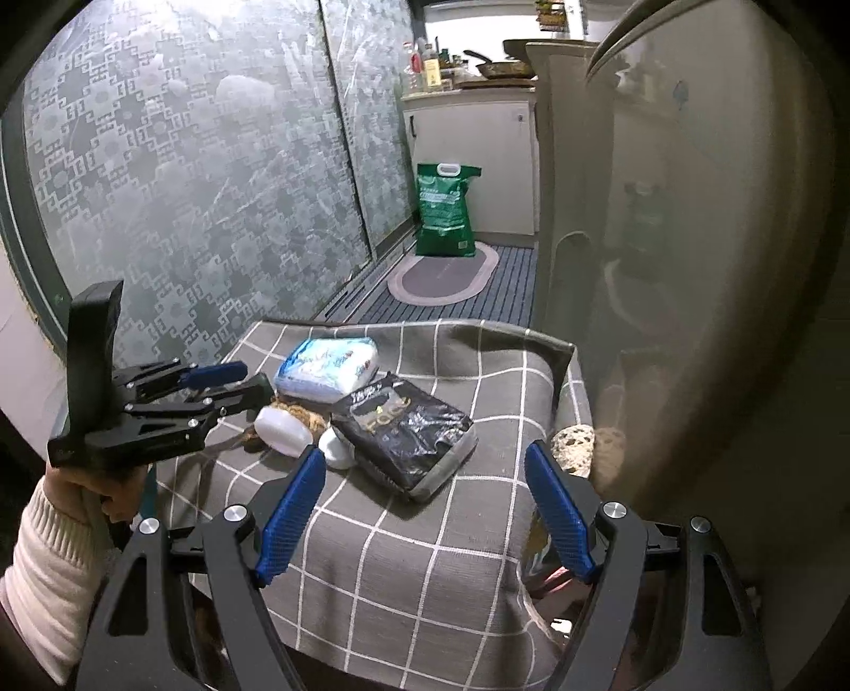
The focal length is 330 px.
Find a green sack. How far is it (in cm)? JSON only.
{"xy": [444, 183], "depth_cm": 124.2}
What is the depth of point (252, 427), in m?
0.211
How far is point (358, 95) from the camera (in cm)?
88.3
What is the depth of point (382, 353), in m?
0.261
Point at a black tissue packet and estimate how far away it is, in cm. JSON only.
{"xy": [408, 437], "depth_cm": 16.7}
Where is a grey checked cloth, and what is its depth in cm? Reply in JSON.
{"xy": [399, 593], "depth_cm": 12.3}
